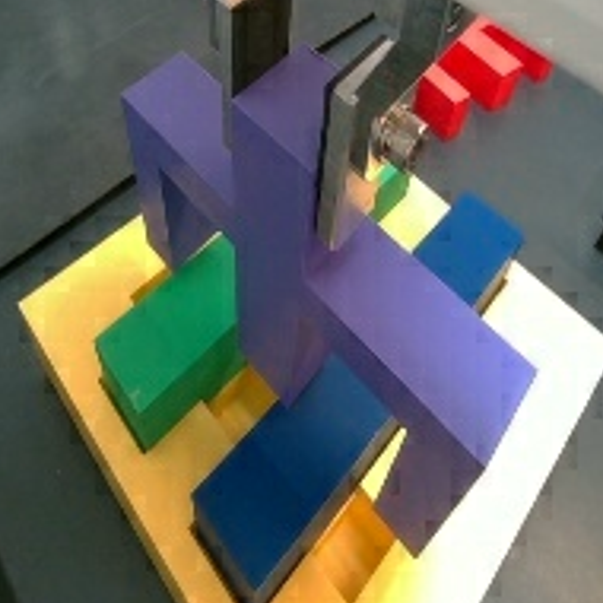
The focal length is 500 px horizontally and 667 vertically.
From where this photo was taken, how far away is the spot at (x=541, y=395)? No need to be exact. Answer in a sentence.

The spot at (x=541, y=395) appears at a camera distance of 0.26 metres.

distance from camera to the spot at (x=74, y=579)? No need to be exact. Answer in a sentence.

From the viewpoint of this photo, the spot at (x=74, y=579) is 0.25 metres away.

The spot at (x=490, y=477) is how far from the camera? No need to be exact. Tell me briefly.

The scene depth at the spot at (x=490, y=477) is 0.24 metres.

How far does the spot at (x=490, y=477) sit from the spot at (x=46, y=39)? No need to be exact. Answer in a sentence.

Taking depth into account, the spot at (x=46, y=39) and the spot at (x=490, y=477) are 0.35 metres apart.

Camera-to-spot at (x=46, y=39) range? No need to be exact. Answer in a sentence.

Relative to the camera, the spot at (x=46, y=39) sits at a depth of 0.33 metres.

Which is further into the scene, the spot at (x=33, y=245) or the spot at (x=153, y=512)? Answer in a sentence.

Of the spot at (x=33, y=245) and the spot at (x=153, y=512), the one with the larger depth is the spot at (x=33, y=245).

